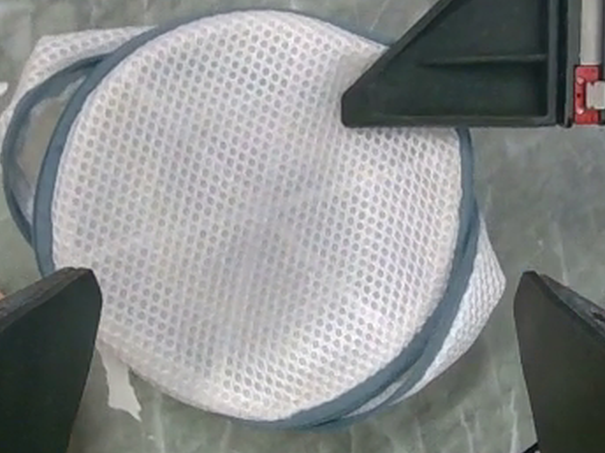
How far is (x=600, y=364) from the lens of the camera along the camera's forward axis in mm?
103

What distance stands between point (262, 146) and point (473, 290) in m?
0.10

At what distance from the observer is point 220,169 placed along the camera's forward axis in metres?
0.28

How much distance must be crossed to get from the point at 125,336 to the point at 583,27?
0.19 metres

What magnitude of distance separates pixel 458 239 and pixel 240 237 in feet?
0.27

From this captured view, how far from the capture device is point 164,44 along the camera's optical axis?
277 millimetres

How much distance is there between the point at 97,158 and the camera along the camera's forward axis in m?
0.27

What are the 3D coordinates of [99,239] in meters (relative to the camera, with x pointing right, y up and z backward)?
(-0.071, -0.004, -0.270)

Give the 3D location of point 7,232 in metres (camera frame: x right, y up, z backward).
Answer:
(-0.120, -0.002, -0.316)

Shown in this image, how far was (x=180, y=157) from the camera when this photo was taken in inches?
10.90

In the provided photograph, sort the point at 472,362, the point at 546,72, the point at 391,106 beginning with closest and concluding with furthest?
the point at 546,72, the point at 391,106, the point at 472,362

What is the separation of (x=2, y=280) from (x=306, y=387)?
0.13 m

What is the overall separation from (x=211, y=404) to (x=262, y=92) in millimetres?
115

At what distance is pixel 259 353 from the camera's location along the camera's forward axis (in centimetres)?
27.7

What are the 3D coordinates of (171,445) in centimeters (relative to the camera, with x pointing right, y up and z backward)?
(-5.3, -8.9, -31.4)

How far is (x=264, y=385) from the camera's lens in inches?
10.85

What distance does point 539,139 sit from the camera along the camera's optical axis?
404 millimetres

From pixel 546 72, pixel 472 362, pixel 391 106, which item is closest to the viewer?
pixel 546 72

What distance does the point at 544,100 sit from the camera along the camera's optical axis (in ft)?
0.87

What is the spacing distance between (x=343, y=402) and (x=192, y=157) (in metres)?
0.10

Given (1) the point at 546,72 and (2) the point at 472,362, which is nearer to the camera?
(1) the point at 546,72

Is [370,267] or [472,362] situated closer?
[370,267]
